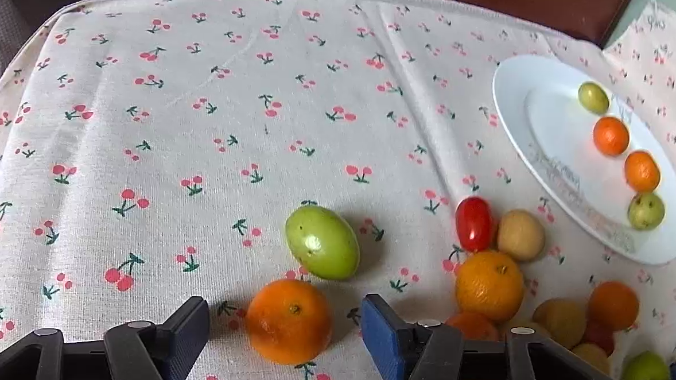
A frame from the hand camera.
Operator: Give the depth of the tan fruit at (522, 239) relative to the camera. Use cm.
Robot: 19
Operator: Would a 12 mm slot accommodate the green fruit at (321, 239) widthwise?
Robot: no
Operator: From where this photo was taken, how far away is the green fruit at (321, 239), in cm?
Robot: 17
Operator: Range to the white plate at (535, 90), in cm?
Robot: 29
